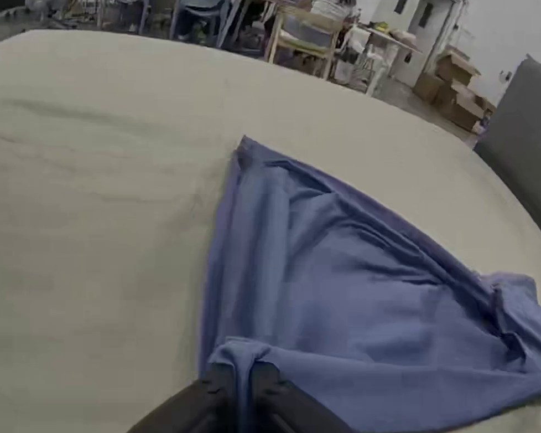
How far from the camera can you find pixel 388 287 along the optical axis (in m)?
0.37

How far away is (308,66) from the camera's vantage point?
3325 mm

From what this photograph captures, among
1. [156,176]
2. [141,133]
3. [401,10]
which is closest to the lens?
[156,176]

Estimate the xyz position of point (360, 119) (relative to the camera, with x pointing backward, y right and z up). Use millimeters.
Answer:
(-906, 276, 292)

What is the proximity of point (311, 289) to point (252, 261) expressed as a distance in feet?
0.23

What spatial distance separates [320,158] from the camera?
0.61 meters

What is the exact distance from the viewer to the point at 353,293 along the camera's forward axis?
1.124ft

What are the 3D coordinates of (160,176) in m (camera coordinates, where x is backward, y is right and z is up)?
(-0.416, -0.151, 0.056)

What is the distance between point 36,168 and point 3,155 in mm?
76

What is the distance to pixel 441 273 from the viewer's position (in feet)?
1.34

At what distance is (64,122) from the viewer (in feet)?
1.48

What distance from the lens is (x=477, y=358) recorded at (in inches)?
12.98

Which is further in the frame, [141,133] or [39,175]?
[141,133]

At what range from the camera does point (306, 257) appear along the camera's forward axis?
0.37 meters

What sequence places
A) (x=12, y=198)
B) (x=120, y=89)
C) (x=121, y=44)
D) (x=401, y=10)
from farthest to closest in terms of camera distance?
(x=401, y=10) → (x=121, y=44) → (x=120, y=89) → (x=12, y=198)

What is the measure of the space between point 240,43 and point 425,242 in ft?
13.18

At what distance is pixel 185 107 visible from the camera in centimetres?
60.5

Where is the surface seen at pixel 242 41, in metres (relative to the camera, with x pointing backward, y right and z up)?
(-3.757, -0.336, 2.323)

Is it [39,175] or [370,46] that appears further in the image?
[370,46]

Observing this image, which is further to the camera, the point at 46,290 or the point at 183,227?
the point at 183,227

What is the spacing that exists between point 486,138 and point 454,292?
115.2cm

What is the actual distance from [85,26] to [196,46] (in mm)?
3131

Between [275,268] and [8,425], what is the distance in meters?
0.29
